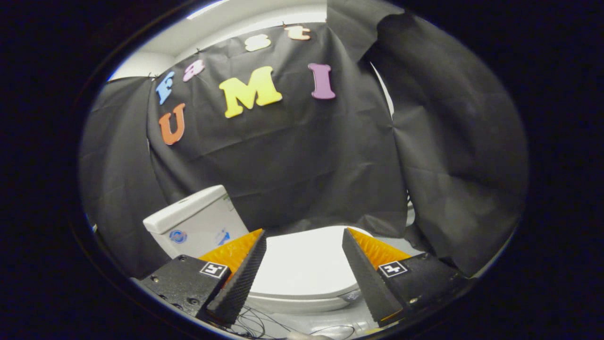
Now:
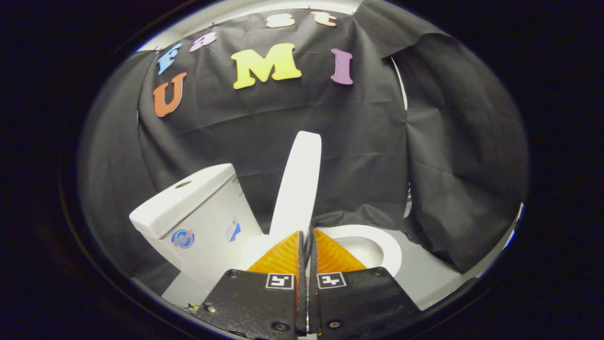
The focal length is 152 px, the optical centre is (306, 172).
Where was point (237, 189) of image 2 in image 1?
[227, 205]
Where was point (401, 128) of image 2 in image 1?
[389, 134]
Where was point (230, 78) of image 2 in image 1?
[222, 107]
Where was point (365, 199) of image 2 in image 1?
[365, 210]
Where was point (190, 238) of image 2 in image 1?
[183, 237]
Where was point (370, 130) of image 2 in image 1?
[358, 140]
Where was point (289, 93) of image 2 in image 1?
[275, 116]
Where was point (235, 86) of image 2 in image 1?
[226, 115]
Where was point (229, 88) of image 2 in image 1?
[222, 117]
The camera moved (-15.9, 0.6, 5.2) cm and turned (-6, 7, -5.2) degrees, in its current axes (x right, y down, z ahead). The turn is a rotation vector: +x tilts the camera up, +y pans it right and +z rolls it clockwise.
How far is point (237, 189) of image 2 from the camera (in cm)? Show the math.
Same point in image 1: (227, 205)
Lens distortion: too large to triangulate
Estimated depth ≈ 43.0 cm
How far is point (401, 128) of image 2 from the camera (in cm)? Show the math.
Same point in image 1: (389, 134)
Lens distortion: too large to triangulate
Estimated depth ≈ 76.3 cm
